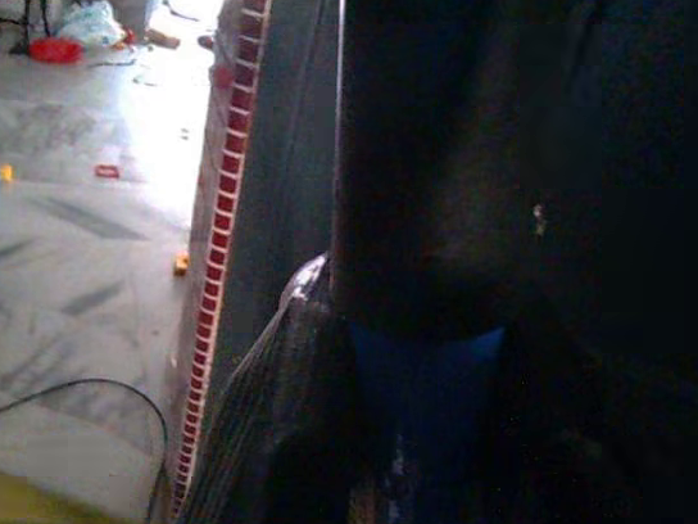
Q: I want to know how far the point at (327, 43) is from the camera. Give it in inches.
A: 15.3 in.
Q: I want to know how far the point at (190, 455) is from the camera. Give it in inches.
A: 25.6 in.
Q: I want to know how far the point at (249, 211) is from the camera. Give it in inches.
A: 18.0 in.
Q: I want to know how far the point at (448, 450) is from the camera. Give it in inches.
A: 2.8 in.
